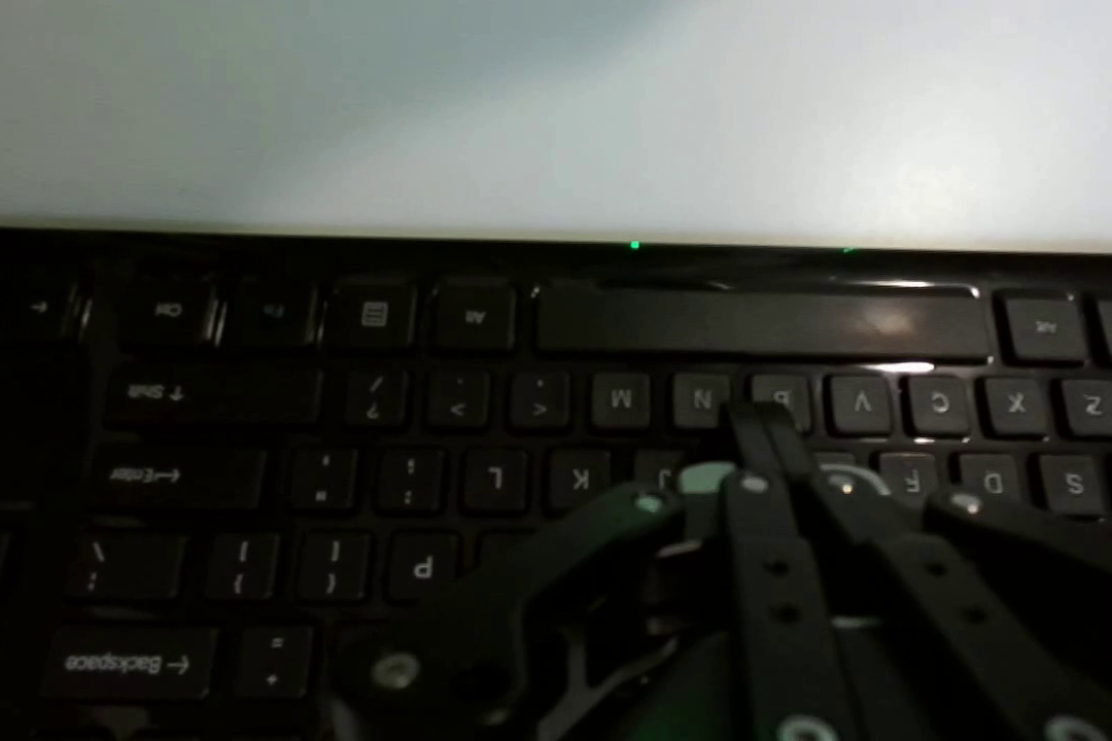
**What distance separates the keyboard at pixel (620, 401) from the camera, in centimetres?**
17.7 cm

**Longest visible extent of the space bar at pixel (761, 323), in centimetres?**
11.1 cm

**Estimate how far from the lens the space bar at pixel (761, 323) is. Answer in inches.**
7.3 in

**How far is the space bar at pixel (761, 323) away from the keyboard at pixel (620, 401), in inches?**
1.6 in

